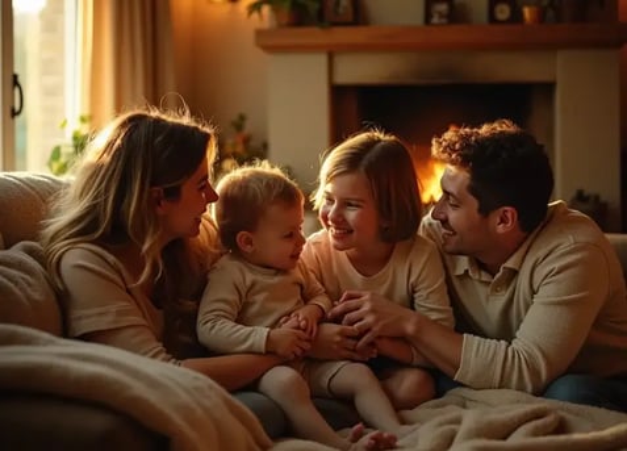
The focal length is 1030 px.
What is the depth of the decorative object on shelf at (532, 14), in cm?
471.5
